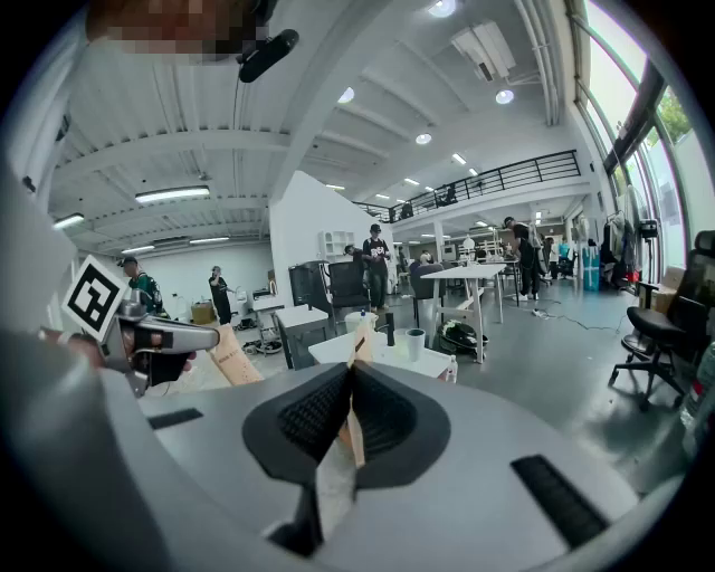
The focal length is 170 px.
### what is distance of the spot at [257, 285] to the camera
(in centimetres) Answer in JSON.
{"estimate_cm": 509.5}

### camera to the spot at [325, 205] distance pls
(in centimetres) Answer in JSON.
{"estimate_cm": 416.8}

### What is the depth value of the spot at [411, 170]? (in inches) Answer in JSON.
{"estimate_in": 238.3}

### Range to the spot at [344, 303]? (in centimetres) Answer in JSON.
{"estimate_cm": 214.7}

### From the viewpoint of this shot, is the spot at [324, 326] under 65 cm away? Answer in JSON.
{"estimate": false}

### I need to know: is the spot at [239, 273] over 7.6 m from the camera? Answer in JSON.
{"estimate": false}

